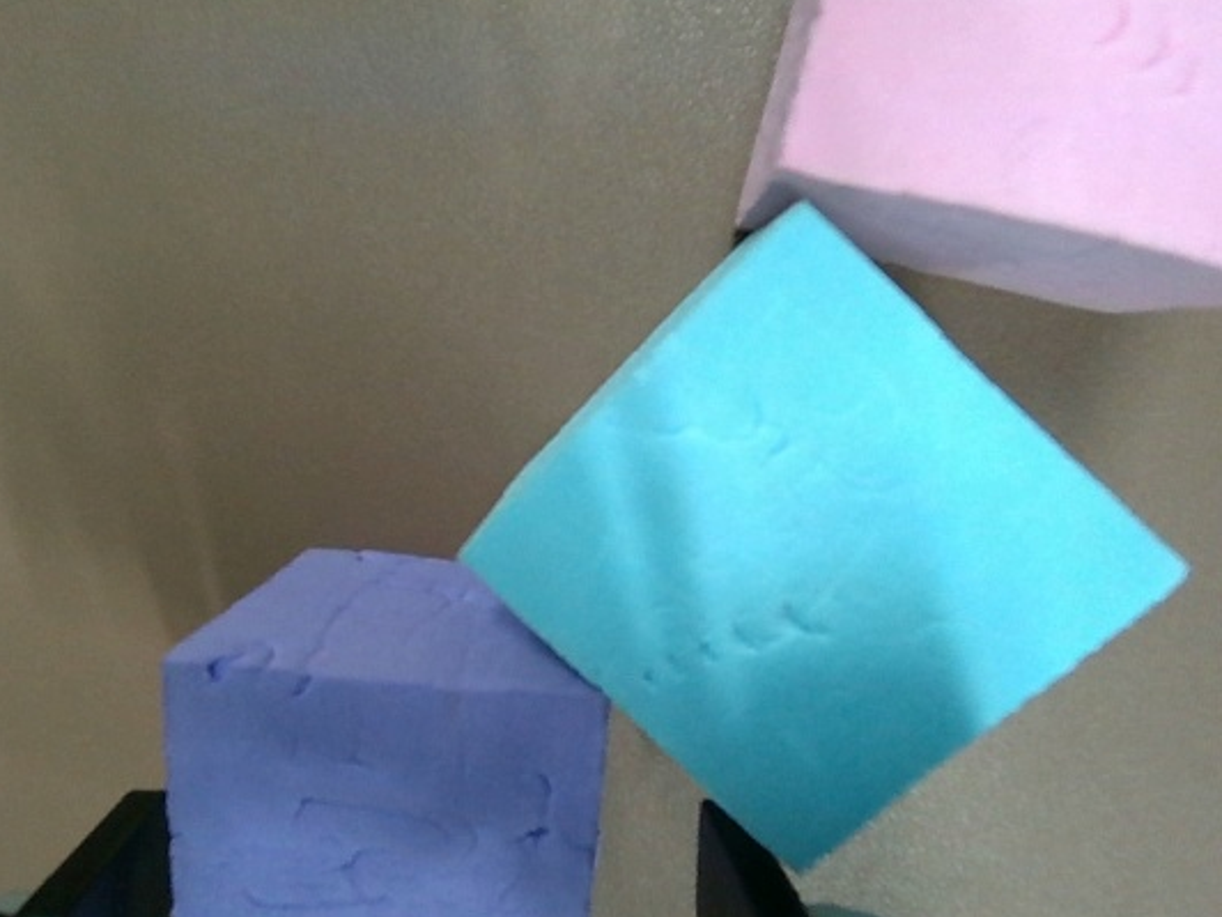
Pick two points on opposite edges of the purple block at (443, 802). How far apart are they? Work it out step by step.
True span: about 6.1 cm
Opposite edges: (166, 779), (598, 816)
Span in the image = sqrt((598 - 166)^2 + (816 - 779)^2) = 434 px
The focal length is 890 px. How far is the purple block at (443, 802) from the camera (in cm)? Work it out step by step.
Distance from the camera = focal length * true span / span in the image = 890 * 6.1 / 434 = 12.5 cm
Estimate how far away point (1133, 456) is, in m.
0.152
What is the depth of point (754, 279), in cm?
10.1
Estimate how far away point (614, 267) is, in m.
0.159
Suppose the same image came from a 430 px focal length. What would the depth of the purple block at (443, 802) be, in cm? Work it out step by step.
Distance from the camera = focal length * true span / span in the image = 430 * 6.1 / 434 = 6.0 cm
